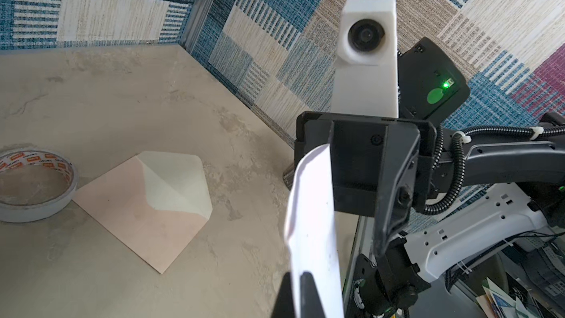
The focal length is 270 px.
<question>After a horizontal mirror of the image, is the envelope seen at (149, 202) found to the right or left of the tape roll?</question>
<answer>left</answer>
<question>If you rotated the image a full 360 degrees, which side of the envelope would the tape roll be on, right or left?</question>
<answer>left</answer>
